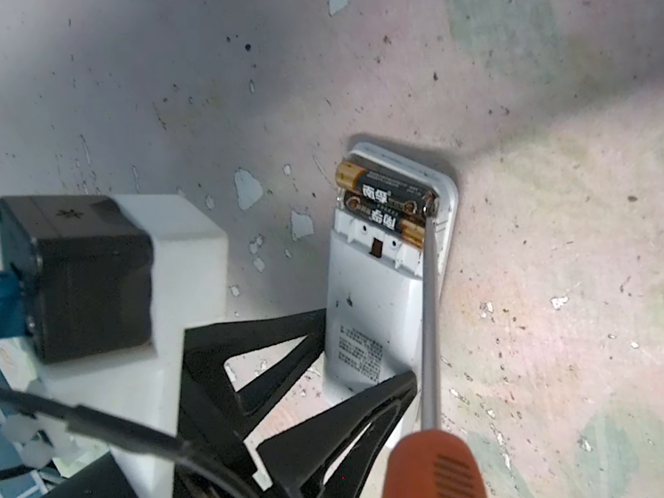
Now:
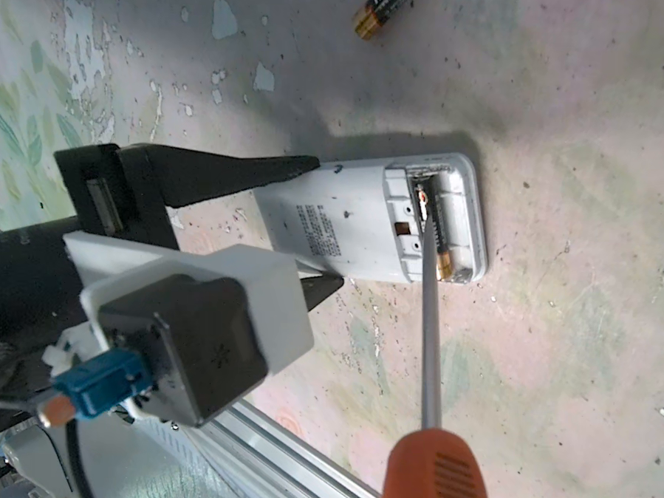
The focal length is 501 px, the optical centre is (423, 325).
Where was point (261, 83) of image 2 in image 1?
[299, 231]
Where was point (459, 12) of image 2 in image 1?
[489, 57]
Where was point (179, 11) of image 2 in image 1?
[204, 201]
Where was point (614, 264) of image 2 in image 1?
out of view
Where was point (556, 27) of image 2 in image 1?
[609, 15]
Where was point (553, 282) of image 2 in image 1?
out of view
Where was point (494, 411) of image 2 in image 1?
out of view
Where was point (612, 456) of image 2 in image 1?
out of view
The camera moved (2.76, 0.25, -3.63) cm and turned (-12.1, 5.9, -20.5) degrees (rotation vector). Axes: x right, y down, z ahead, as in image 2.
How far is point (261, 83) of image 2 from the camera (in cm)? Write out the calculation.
In image 1: (299, 231)
Lens distortion: small, but non-square pixels can throw off triangulation
Depth: about 26.1 cm
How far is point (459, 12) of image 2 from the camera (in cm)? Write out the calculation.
In image 1: (489, 57)
Lens distortion: small, but non-square pixels can throw off triangulation
Depth: about 19.1 cm
